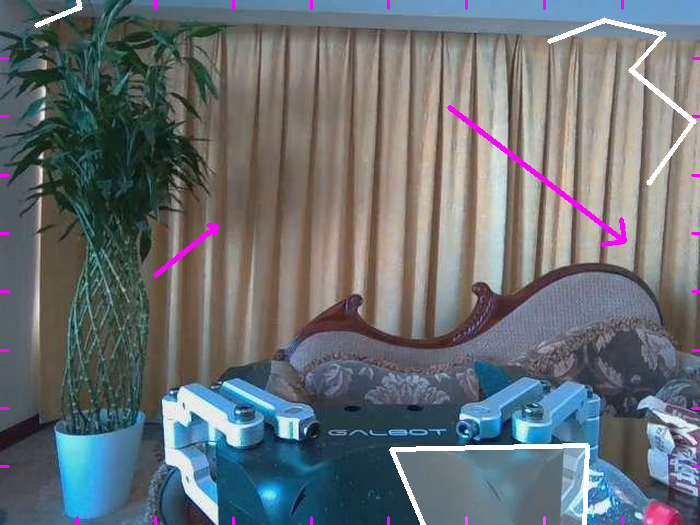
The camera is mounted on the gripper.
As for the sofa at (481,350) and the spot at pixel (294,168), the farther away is the spot at pixel (294,168).
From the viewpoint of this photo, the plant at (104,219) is one hundred seventy-three centimetres away.
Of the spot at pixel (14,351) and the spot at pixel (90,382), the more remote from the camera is the spot at pixel (14,351).
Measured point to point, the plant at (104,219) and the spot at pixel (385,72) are one hundred sixty-four centimetres apart.
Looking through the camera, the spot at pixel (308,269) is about two hundred forty-nine centimetres away.
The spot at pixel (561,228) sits two hundred forty-five centimetres from the camera.
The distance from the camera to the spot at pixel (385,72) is two hundred forty-two centimetres.
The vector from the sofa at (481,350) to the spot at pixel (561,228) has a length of one hundred six centimetres.
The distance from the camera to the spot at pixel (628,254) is two hundred forty-four centimetres.
